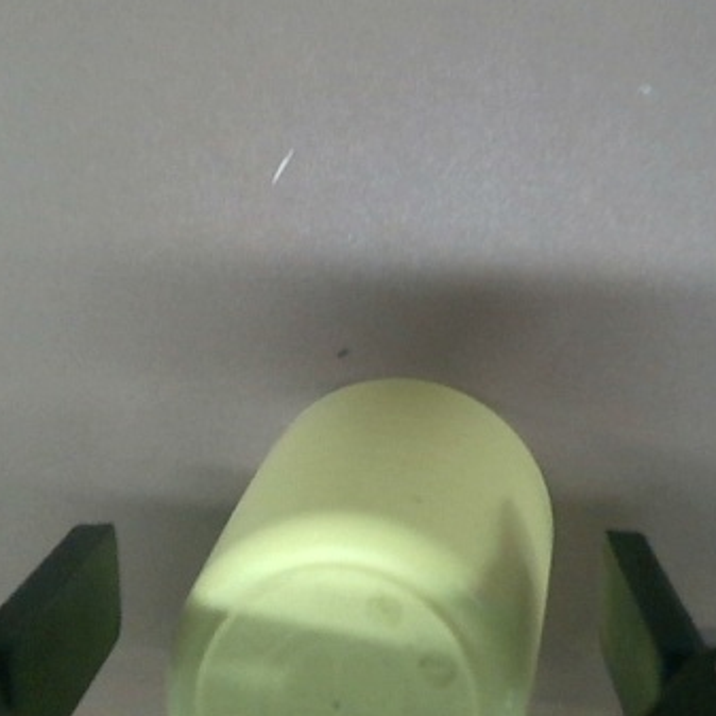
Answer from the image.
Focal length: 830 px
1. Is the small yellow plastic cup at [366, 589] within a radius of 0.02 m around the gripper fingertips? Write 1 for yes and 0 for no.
0
